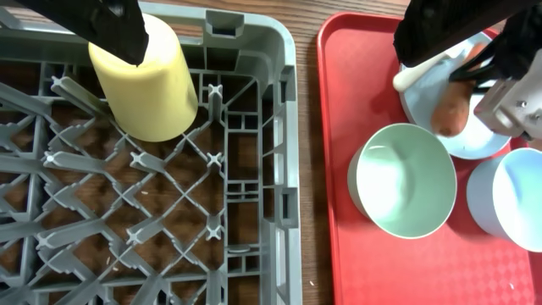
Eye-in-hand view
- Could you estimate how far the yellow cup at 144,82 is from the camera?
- 182 mm
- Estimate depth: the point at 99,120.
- 264 mm
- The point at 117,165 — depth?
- 267 mm
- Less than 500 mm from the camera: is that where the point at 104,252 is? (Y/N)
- Y
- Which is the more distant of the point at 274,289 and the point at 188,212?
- the point at 188,212
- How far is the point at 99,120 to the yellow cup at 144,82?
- 117 mm
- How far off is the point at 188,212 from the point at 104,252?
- 83 mm
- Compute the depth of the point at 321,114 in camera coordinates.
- 322 mm
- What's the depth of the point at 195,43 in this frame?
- 234 mm
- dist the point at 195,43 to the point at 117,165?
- 140 mm
